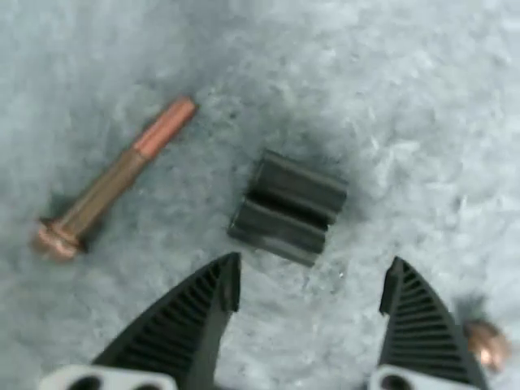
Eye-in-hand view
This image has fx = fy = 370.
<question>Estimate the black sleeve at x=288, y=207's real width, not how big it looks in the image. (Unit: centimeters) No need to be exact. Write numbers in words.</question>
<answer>three centimetres</answer>
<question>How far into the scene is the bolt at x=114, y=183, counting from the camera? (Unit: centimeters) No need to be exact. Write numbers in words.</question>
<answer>thirteen centimetres</answer>
